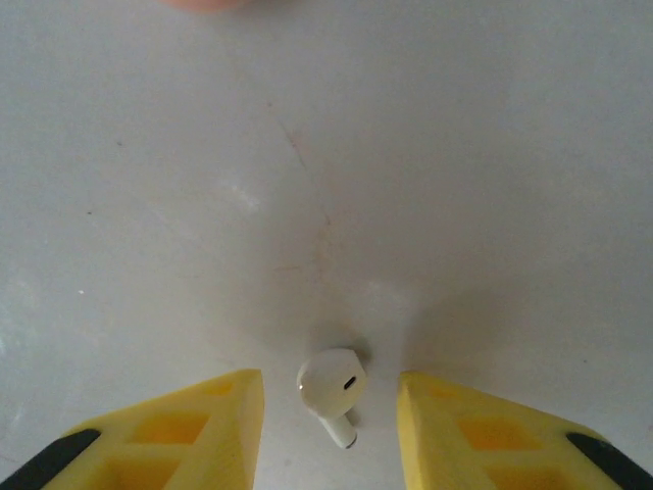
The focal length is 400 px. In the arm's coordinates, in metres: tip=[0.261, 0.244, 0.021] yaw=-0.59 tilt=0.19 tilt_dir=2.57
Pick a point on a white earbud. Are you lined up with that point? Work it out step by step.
White earbud: at (332, 380)
Where the gripper would land: (330, 388)
Error right in the picture ≈ 0.001 m
Error up in the picture ≈ 0.004 m
Picture right, in the arm's axes = (cos(yaw), sin(yaw)) = (cos(-0.59), sin(-0.59)) = (0.831, -0.556)
Picture up, in the arm's axes = (-sin(yaw), cos(yaw)) = (0.556, 0.831)
Move = error right * picture right + error up * picture up = 0.001 * (0.831, -0.556) + 0.004 * (0.556, 0.831) = (0.003, 0.003) m
Goal = tip + move = (0.261, 0.244) + (0.003, 0.003) = (0.264, 0.247) m
Distance to move = sqrt(0.003^2 + 0.003^2) = 0.004 m
Lined up (within 0.02 m)? 0.004 < 0.02, so yes
